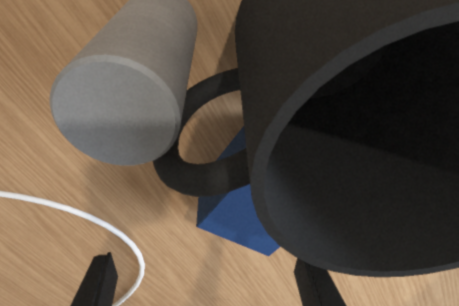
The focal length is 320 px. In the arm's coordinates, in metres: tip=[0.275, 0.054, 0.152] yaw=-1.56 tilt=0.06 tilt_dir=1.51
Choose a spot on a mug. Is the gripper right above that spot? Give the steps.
Mug: at (360, 128)
Going straight down, the gripper lands at: (211, 120)
Error right in the image ≈ 0.065 m
Error up in the image ≈ 0.021 m (measured in the arm's xy plane; from this camera angle, the point appears below the landing spot)
Image right, in the arm's axes = (cos(yaw), sin(yaw)) = (cos(-1.56), sin(-1.56)) = (0.011, -1.000)
Image up, in the arm's axes = (-sin(yaw), cos(yaw)) = (1.000, 0.011)
Move = error right × image right + error up × image up = 0.065 × (0.011, -1.000) + 0.021 × (1.000, 0.011) = (0.022, -0.065) m
Target = tip + move = (0.275, 0.054) + (0.022, -0.065) = (0.297, -0.011) m
Length of the move = √(0.022² + (-0.065)²) = 0.069 m
Lined up (within 0.02 m)? 0.069 ≥ 0.02, so no
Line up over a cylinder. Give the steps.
Cylinder: at (129, 81)
Going straight down, the gripper lands at: (211, 120)
Error right in the image ≈ -0.018 m
Error up in the image ≈ 0.066 m
Image right, in the arm's axes = (cos(yaw), sin(yaw)) = (cos(-1.56), sin(-1.56)) = (0.011, -1.000)
Image up, in the arm's axes = (-sin(yaw), cos(yaw)) = (1.000, 0.011)
Move = error right × image right + error up × image up = -0.018 × (0.011, -1.000) + 0.066 × (1.000, 0.011) = (0.066, 0.019) m
Target = tip + move = (0.275, 0.054) + (0.066, 0.019) = (0.341, 0.073) m
Length of the move = √(0.066² + 0.019²) = 0.069 m
Already lined up (within 0.02 m)? 0.069 ≥ 0.02, so no
